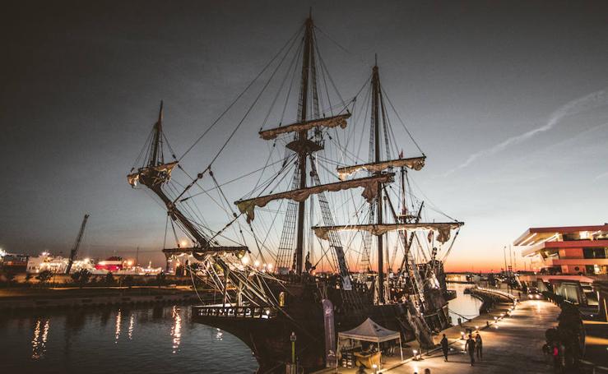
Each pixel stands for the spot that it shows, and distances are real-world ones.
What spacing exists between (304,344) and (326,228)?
12.7 metres

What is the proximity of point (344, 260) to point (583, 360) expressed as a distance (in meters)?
13.0

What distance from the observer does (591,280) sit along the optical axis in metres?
49.4

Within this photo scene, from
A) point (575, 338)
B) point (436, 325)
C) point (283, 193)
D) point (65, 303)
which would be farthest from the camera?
point (65, 303)

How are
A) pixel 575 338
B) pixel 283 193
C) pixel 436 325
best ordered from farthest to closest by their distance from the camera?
1. pixel 436 325
2. pixel 283 193
3. pixel 575 338

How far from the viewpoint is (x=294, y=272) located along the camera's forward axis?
2205 cm

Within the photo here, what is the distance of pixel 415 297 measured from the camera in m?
25.2

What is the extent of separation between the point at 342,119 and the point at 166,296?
55124 mm

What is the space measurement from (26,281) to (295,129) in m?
59.9

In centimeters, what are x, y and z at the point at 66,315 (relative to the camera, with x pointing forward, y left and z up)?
(4284, 3137, -1694)

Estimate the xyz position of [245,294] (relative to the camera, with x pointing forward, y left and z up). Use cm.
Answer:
(1861, 335, -618)

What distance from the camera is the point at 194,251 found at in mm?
16656

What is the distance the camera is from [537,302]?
153 feet

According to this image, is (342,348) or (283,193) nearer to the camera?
(342,348)

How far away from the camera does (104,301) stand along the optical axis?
173 feet

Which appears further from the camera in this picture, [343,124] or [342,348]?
[343,124]

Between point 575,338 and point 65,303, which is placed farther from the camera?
point 65,303

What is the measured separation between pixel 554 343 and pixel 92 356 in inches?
1238

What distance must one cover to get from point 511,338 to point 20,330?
1721 inches

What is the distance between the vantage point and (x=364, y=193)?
886 inches

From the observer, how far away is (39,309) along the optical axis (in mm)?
43031

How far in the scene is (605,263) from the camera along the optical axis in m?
52.6

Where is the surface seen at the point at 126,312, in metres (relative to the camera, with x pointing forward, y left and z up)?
(49.09, 26.87, -19.03)
